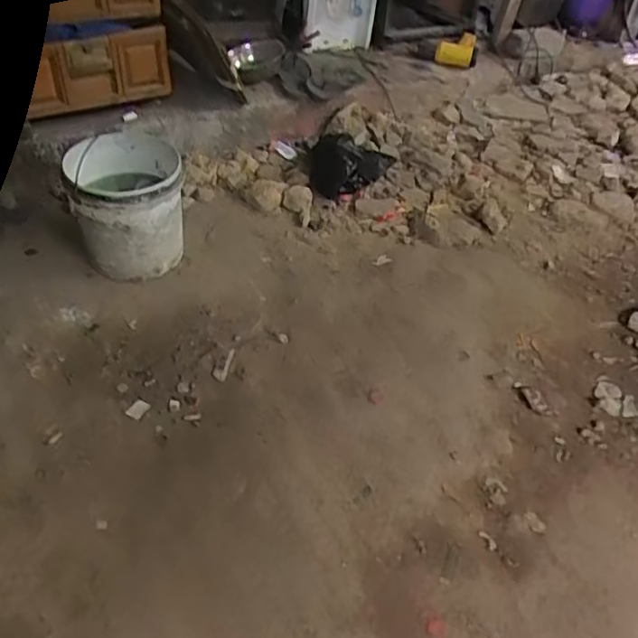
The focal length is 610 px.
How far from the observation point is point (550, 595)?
100.5 centimetres

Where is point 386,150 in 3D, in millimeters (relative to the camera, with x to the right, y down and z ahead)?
(238, -597, 2150)

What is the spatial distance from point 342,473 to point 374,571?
19.3 cm

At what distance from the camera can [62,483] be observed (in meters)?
1.128

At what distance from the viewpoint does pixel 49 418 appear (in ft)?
4.014

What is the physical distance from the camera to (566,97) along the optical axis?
2.360 meters

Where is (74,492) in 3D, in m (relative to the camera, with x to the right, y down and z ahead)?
(-0.448, 0.319, 1.112)

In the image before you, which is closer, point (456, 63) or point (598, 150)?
point (598, 150)

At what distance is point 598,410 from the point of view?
1.310 meters

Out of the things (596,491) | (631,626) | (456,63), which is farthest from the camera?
(456,63)

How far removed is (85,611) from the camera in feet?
3.116

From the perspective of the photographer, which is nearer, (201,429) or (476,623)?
(476,623)

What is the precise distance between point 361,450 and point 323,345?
28.6 centimetres

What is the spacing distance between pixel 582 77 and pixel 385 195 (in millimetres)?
1148

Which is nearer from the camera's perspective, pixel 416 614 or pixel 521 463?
pixel 416 614

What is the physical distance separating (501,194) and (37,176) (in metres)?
1.377

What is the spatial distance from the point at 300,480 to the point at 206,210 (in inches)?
37.90

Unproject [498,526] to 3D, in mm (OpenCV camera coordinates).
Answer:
(324, 375, 1098)

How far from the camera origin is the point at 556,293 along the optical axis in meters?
1.589

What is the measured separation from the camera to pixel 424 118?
2285 millimetres

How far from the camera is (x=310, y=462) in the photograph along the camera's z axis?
1169mm

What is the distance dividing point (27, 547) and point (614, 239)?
162.8cm

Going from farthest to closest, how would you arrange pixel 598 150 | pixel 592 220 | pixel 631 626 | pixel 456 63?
pixel 456 63
pixel 598 150
pixel 592 220
pixel 631 626
